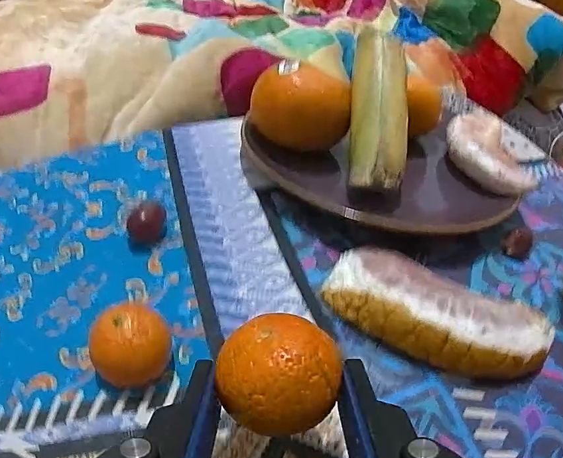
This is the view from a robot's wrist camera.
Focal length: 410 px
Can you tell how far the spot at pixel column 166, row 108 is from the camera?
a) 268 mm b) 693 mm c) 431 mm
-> c
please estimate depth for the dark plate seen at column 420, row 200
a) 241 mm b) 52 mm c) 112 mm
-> a
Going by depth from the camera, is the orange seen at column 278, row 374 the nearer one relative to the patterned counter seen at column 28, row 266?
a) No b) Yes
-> b
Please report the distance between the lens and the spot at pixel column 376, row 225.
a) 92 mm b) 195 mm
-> b
